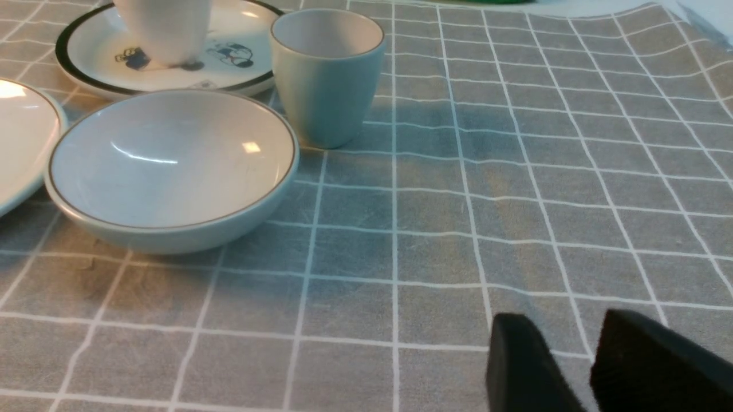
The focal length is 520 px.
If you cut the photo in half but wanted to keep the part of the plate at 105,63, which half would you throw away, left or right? right
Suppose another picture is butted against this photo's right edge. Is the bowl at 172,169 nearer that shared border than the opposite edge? no
